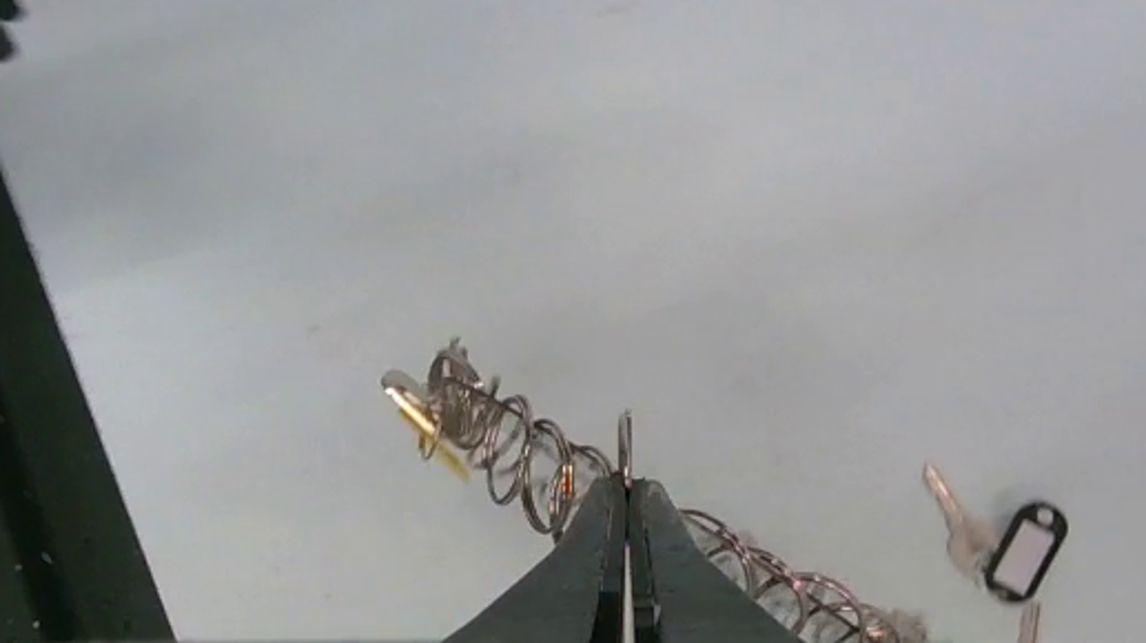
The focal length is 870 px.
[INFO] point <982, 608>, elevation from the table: 0.0 cm.
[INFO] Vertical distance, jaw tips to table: 22.2 cm.
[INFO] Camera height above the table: 36.7 cm.
